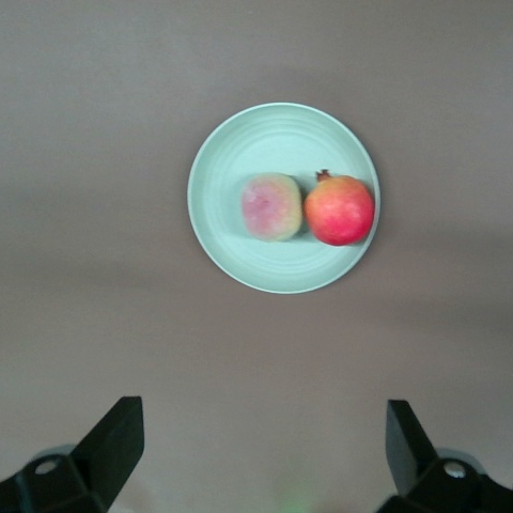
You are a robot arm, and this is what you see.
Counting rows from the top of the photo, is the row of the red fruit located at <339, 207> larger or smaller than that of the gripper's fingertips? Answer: smaller
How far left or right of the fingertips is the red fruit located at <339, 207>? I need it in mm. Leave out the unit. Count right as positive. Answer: 59
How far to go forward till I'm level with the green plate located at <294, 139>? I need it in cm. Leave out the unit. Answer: 34
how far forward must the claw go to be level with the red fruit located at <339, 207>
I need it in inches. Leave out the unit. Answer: 11
